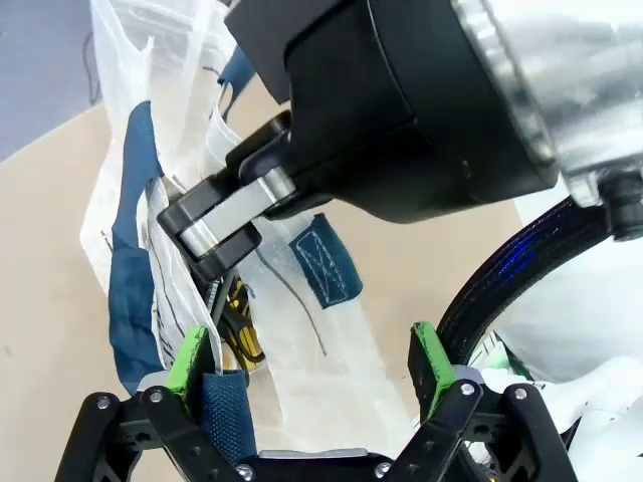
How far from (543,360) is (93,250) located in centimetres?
101.6

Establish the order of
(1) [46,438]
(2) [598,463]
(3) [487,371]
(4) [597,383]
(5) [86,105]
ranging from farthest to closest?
(5) [86,105] → (3) [487,371] → (4) [597,383] → (2) [598,463] → (1) [46,438]

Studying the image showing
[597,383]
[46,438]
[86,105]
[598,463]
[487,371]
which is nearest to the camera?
[46,438]

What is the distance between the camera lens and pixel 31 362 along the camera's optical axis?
0.973 feet

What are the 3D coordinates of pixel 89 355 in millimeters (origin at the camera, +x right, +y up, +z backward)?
(-253, -120, -329)

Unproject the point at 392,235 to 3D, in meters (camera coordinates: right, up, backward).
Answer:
(0.101, 0.015, -0.510)

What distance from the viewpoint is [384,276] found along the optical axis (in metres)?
0.50

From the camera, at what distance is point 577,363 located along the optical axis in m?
0.73

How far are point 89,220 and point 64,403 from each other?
21.0cm

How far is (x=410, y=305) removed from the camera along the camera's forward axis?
1.684 feet

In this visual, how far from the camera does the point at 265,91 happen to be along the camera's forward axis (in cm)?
44.6

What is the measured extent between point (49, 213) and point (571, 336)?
102.5cm

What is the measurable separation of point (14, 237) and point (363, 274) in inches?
17.31

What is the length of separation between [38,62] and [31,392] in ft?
4.64

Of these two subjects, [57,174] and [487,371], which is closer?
[57,174]

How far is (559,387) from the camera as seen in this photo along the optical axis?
0.58 meters

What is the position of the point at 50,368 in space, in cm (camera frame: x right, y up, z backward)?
(-29.8, -13.5, -30.7)

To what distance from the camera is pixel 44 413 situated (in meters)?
0.29

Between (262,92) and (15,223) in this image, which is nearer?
(15,223)

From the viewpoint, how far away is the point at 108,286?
1.134ft

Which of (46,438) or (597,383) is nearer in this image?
(46,438)

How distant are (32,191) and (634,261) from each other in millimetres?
979

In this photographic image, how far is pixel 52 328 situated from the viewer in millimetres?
314
